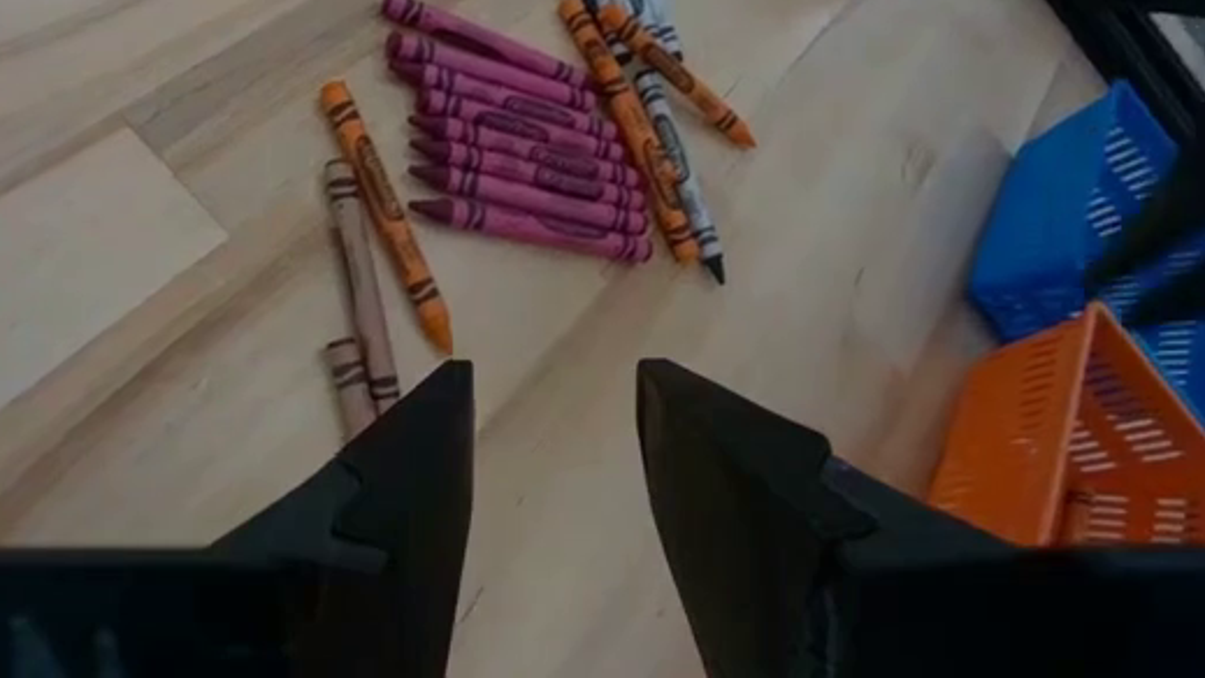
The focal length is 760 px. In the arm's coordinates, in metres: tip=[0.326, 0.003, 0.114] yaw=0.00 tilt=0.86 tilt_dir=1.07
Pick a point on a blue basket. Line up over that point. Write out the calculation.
Blue basket: pixel (1085, 170)
Where the gripper would land: (321, 475)
Gap right in the image: about 0.340 m
Gap up in the image: about 0.153 m
Image right, in the arm's axes = (cos(yaw), sin(yaw)) = (cos(0.00), sin(0.00)) = (1.000, 0.000)
Image up, in the arm's axes = (-sin(yaw), cos(yaw)) = (0.000, 1.000)
Move = gap right * image right + gap up * image up = 0.340 * (1.000, 0.000) + 0.153 * (0.000, 1.000) = (0.340, 0.153) m
New position = tip + move = (0.326, 0.003) + (0.340, 0.153) = (0.666, 0.156) m
Length of the move = sqrt(0.340^2 + 0.153^2) = 0.373 m
Lined up to begin with (within 0.02 m)? 0.373 >= 0.02, so no
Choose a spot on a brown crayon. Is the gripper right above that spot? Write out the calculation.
Brown crayon: pixel (342, 189)
Where the gripper would land: (321, 475)
Gap right in the image: about -0.004 m
Gap up in the image: about 0.083 m
Image right, in the arm's axes = (cos(yaw), sin(yaw)) = (cos(0.00), sin(0.00)) = (1.000, 0.000)
Image up, in the arm's axes = (-sin(yaw), cos(yaw)) = (0.000, 1.000)
Move = gap right * image right + gap up * image up = -0.004 * (1.000, 0.000) + 0.083 * (0.000, 1.000) = (-0.004, 0.083) m
New position = tip + move = (0.326, 0.003) + (-0.004, 0.083) = (0.322, 0.086) m
Length of the move = sqrt((-0.004)^2 + 0.083^2) = 0.083 m
Lined up (within 0.02 m)? 0.083 >= 0.02, so no
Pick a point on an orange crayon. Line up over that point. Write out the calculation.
Orange crayon: pixel (621, 26)
Where the gripper would land: (321, 475)
Gap right in the image: about 0.096 m
Gap up in the image: about 0.172 m
Image right, in the arm's axes = (cos(yaw), sin(yaw)) = (cos(0.00), sin(0.00)) = (1.000, 0.000)
Image up, in the arm's axes = (-sin(yaw), cos(yaw)) = (0.000, 1.000)
Move = gap right * image right + gap up * image up = 0.096 * (1.000, 0.000) + 0.172 * (0.000, 1.000) = (0.096, 0.172) m
New position = tip + move = (0.326, 0.003) + (0.096, 0.172) = (0.422, 0.175) m
Length of the move = sqrt(0.096^2 + 0.172^2) = 0.197 m
Lined up to begin with (within 0.02 m)? 0.197 >= 0.02, so no
